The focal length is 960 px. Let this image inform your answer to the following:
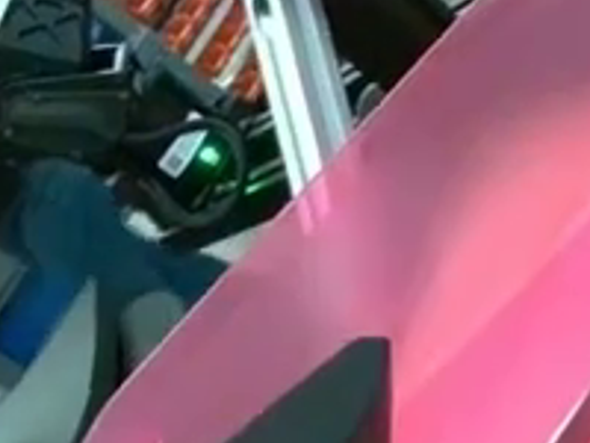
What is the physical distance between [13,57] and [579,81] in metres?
0.332

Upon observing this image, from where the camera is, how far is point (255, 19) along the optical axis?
0.342 metres

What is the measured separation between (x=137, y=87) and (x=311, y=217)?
280mm

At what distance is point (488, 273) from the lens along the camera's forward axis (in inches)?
11.14

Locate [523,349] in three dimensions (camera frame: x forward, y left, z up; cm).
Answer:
(26.0, -6.4, -3.6)

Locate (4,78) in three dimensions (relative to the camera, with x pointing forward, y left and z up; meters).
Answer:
(0.508, 0.147, 0.073)

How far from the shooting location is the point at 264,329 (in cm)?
27.8

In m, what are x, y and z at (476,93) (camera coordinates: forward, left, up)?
(0.266, -0.052, 0.036)

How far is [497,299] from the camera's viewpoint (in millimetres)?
281

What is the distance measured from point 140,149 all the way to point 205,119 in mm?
40

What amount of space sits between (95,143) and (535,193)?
0.301 metres

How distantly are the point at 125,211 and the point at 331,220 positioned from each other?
1.017 feet

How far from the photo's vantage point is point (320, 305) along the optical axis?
0.284 meters

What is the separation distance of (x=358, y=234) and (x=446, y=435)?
63 millimetres

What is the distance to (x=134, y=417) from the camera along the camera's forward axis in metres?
0.273

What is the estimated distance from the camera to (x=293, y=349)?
0.931 ft

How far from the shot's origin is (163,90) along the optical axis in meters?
0.540

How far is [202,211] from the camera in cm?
53.6
